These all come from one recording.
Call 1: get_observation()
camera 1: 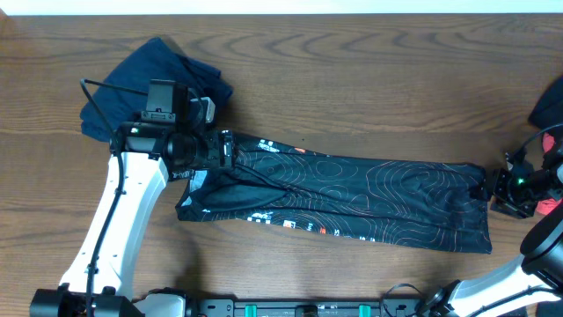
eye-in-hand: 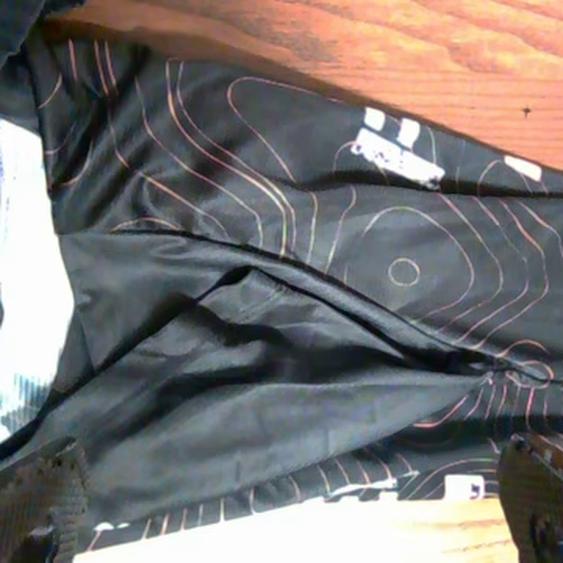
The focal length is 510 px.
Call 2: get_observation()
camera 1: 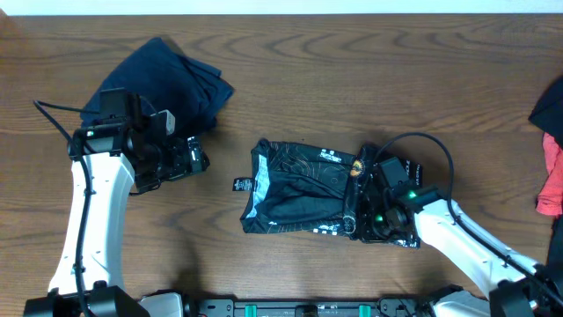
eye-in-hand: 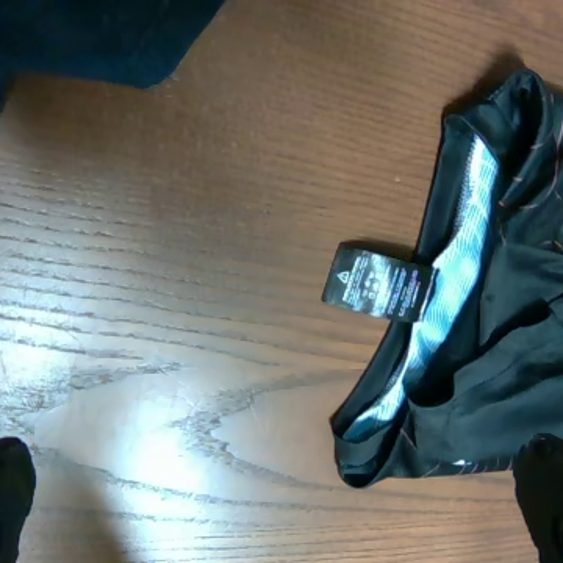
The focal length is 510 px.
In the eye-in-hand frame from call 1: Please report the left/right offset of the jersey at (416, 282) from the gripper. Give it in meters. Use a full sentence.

Lining my fingers up with the jersey at (416, 282) takes a sideways move of 0.061 metres right.

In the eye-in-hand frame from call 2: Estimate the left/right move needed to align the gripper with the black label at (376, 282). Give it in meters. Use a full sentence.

Centering the tool tip on the black label at (376, 282) calls for a sideways translation of 0.049 metres right.

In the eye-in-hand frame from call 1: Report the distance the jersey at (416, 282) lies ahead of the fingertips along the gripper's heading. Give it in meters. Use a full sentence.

Projected onto the approach axis, the distance from the fingertips to the jersey at (416, 282) comes to 0.155 metres.

